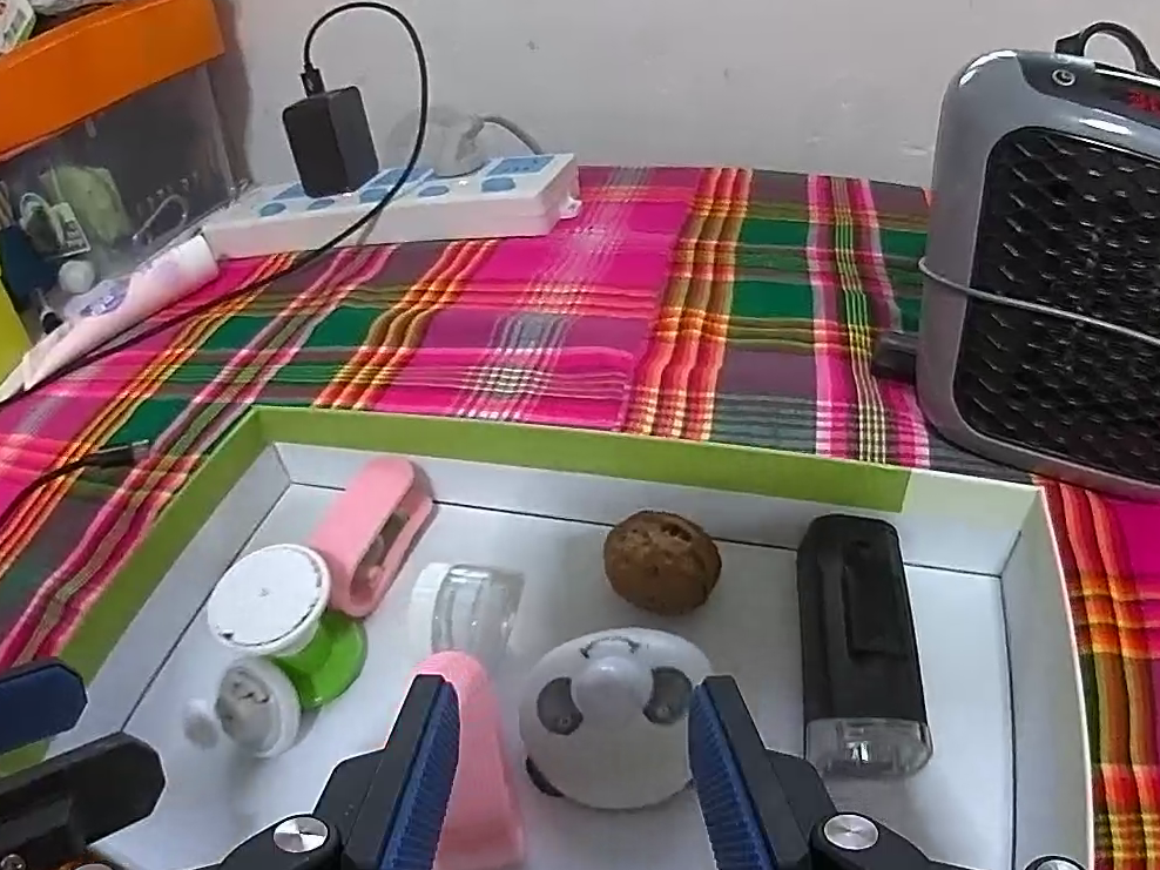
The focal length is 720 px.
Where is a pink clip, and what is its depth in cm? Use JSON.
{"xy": [366, 534], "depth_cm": 19.1}
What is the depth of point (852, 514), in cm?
18.0
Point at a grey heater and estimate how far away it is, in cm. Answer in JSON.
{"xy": [1110, 222], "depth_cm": 13.8}
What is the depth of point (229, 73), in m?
0.517
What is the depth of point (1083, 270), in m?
0.151
